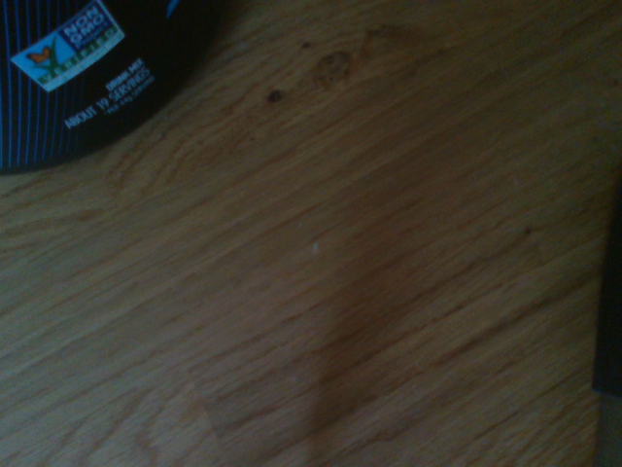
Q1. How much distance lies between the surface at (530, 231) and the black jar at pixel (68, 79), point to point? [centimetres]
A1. 12 cm.

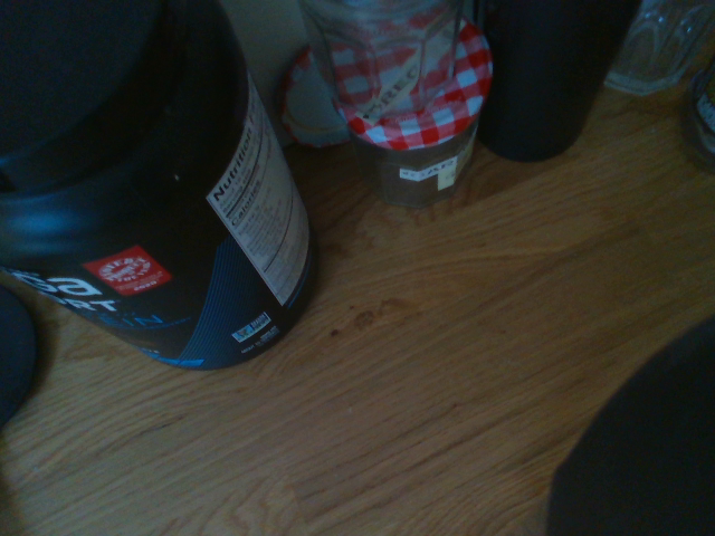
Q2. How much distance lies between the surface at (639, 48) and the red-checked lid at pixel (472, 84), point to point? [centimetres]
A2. 13 cm.

